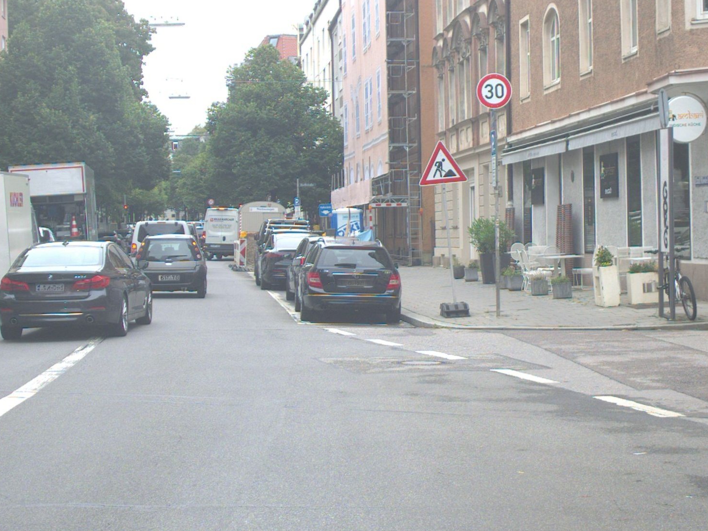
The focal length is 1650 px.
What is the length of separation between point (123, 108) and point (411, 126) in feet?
45.5

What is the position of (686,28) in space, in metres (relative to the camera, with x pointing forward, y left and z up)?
(28.12, -5.63, 3.98)

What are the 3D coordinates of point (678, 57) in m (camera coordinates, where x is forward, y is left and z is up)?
(28.86, -5.65, 3.59)

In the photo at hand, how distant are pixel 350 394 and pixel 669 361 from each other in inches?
183

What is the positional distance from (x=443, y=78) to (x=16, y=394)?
48.9m

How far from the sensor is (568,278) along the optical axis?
3197 centimetres

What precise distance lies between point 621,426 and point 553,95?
29254 mm

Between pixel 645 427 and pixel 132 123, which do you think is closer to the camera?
pixel 645 427

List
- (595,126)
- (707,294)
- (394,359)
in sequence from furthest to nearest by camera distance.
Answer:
1. (595,126)
2. (707,294)
3. (394,359)

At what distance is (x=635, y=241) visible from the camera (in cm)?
3400

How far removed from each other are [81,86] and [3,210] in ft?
132

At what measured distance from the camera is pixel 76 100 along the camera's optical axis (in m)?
72.0

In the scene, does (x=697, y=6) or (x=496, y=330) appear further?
(x=697, y=6)

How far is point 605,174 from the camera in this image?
3718 centimetres

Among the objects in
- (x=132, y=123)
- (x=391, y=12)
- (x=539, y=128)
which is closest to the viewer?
(x=539, y=128)

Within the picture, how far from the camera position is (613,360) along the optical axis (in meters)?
19.2

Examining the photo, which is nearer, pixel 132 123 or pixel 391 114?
pixel 391 114

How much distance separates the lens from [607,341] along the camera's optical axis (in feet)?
73.2

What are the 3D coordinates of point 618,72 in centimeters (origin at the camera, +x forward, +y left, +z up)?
(3514, -560, 407)

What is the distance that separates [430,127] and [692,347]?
4695 cm

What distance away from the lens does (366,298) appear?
2827 centimetres

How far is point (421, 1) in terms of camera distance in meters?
67.7

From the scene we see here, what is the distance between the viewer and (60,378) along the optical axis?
58.4 feet
